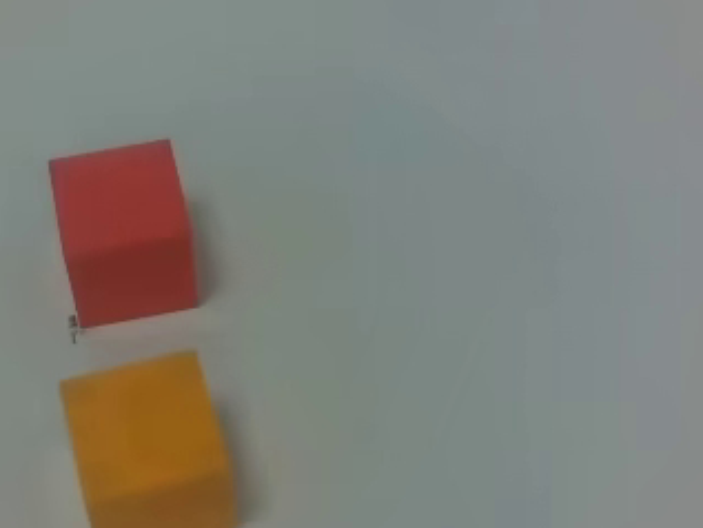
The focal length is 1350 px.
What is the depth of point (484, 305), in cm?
45.4
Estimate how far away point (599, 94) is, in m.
0.52
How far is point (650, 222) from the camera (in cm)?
47.4
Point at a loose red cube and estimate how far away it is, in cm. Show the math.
Location: (125, 231)
Endpoints: (111, 150), (141, 316)
Apparent size = sqrt((141 - 111)**2 + (316 - 150)**2) = 169 px
Actual size ~ 5.6 cm
Depth = focal length * actual size / apparent size = 1350 * 5.6 / 169 = 44.7 cm
